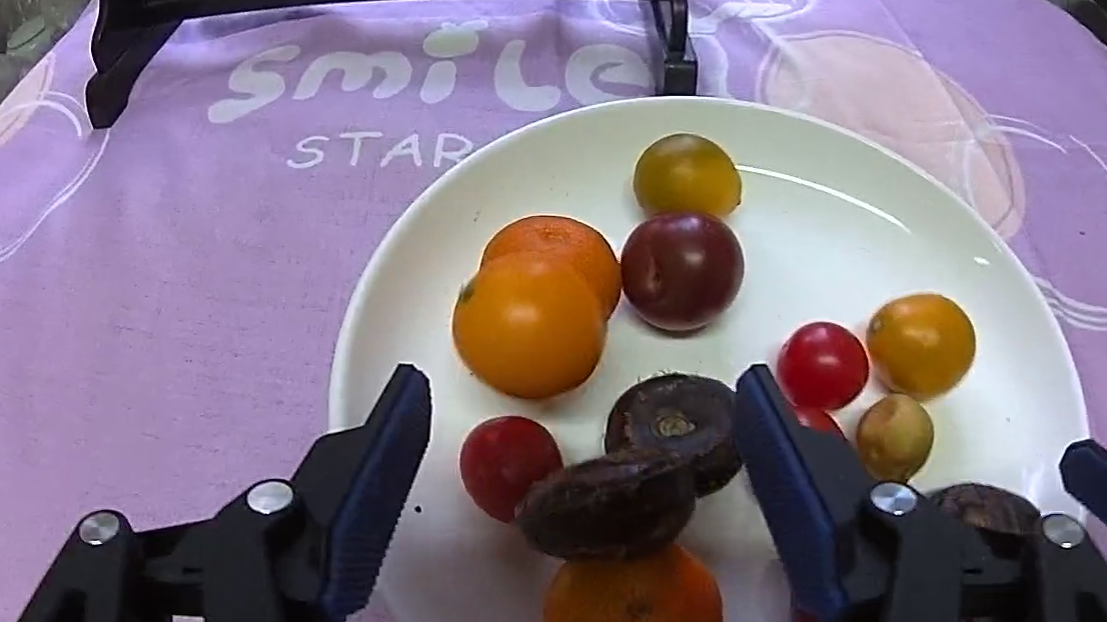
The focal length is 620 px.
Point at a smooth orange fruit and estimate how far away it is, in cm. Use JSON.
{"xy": [525, 323], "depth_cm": 16.9}
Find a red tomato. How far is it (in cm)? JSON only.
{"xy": [508, 453], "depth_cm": 15.6}
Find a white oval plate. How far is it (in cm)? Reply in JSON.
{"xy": [842, 228], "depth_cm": 24.3}
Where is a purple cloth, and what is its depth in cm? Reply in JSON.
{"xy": [108, 318], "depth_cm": 19.7}
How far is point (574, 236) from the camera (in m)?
0.193
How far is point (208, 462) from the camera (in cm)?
16.8
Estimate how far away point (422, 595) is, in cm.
13.0
